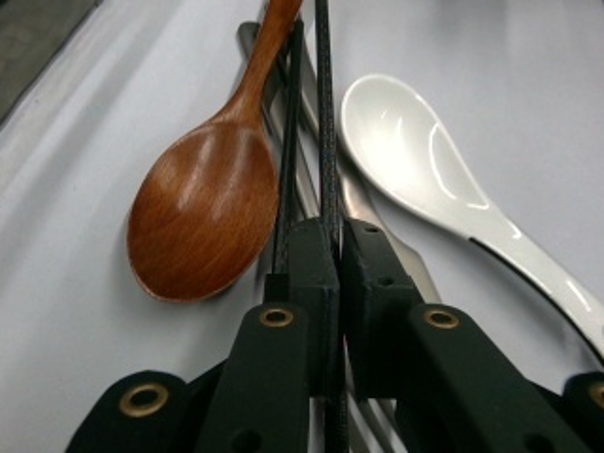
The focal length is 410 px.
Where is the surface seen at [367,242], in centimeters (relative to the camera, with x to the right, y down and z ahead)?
(1.4, 0.3, 8.9)

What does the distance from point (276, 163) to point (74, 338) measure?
0.269 feet

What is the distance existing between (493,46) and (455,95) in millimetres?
50

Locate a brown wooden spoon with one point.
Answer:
(204,206)

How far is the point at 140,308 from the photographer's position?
11.9 cm

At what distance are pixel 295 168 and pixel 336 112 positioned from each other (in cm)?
4.0

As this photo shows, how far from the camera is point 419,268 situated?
136 mm

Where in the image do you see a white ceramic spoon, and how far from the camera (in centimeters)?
[423,161], 15.4 centimeters

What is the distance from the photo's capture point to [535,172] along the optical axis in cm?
17.2

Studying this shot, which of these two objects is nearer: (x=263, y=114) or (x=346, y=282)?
(x=346, y=282)

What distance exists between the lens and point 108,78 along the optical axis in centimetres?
15.8

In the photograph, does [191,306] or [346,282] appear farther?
[191,306]

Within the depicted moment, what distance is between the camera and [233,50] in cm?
17.8

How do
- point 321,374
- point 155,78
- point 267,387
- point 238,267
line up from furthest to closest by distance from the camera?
point 155,78 → point 238,267 → point 321,374 → point 267,387

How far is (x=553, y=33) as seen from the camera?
0.745 ft

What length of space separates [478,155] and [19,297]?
0.563ft

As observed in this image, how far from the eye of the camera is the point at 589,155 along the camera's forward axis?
183 millimetres

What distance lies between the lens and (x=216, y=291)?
11.4cm

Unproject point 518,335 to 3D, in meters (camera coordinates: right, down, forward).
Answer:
(0.071, 0.036, 0.135)
